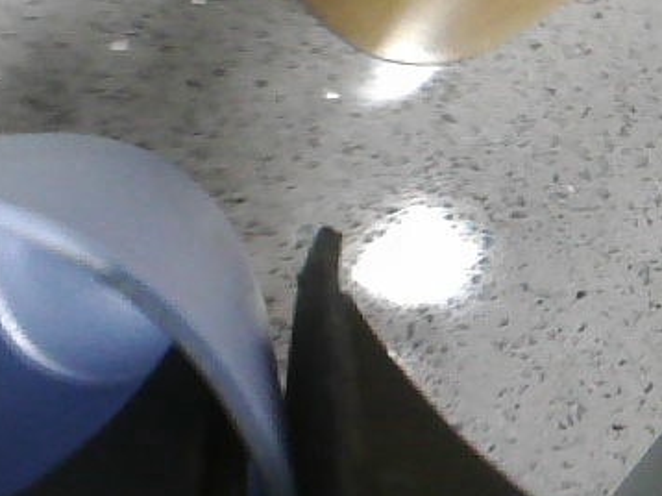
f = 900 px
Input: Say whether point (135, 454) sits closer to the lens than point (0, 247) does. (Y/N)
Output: Y
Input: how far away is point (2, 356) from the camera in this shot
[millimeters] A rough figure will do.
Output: 172 millimetres
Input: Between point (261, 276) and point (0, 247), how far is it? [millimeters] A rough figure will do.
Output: 75 millimetres
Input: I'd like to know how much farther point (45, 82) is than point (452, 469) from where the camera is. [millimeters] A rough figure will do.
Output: 147 millimetres
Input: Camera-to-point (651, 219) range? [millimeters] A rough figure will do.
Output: 240 millimetres
